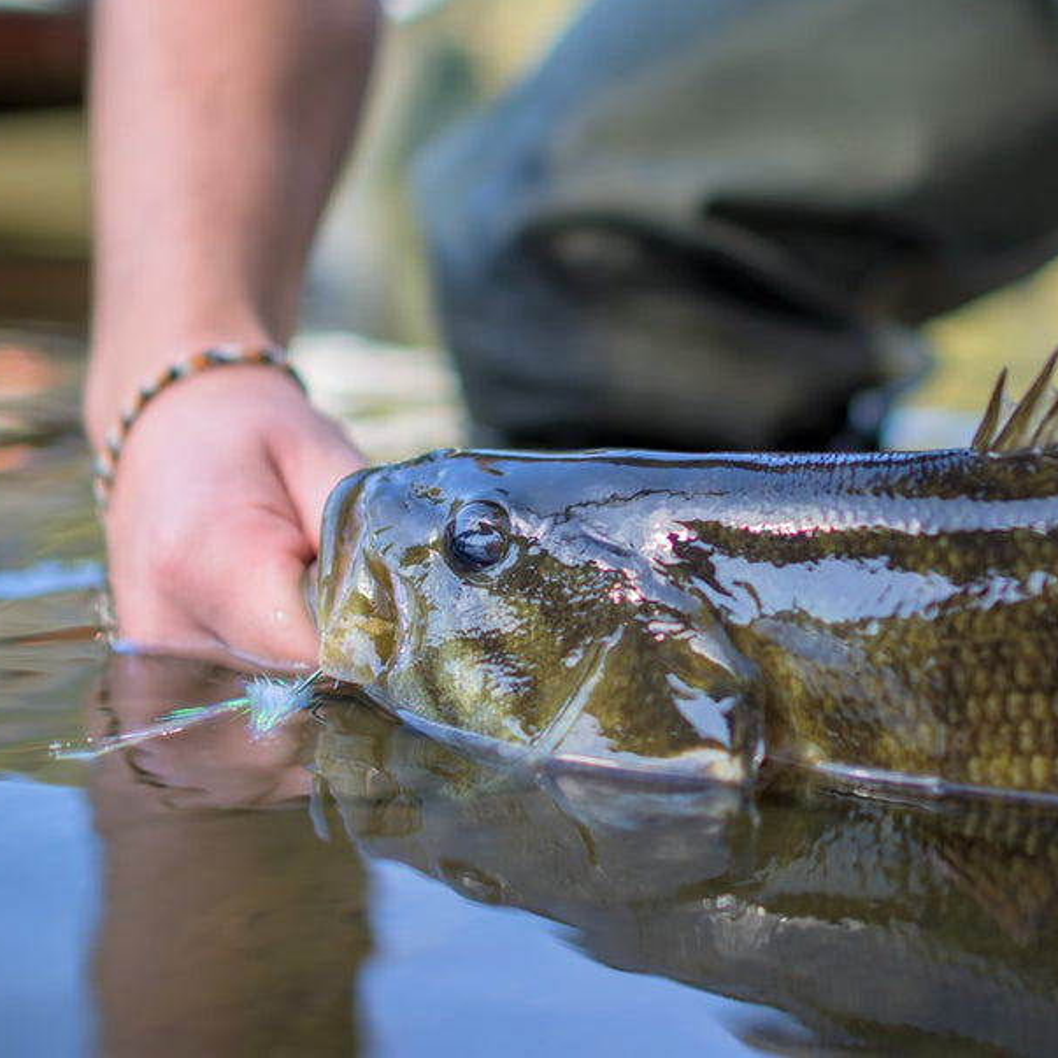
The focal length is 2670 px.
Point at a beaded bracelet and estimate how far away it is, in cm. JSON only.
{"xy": [167, 381], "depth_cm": 74.4}
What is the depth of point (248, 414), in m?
0.725
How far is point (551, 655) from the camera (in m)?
0.656
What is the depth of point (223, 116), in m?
0.822
